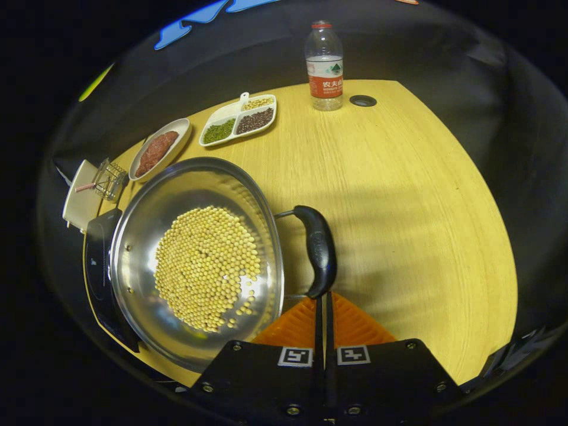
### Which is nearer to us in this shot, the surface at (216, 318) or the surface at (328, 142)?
the surface at (216, 318)

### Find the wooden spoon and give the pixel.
There isn't a wooden spoon in this view.

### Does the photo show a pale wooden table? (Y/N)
Y

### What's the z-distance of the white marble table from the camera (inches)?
I don't see any white marble table in this image.

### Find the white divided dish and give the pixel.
(239, 118)

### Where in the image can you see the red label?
(326, 86)

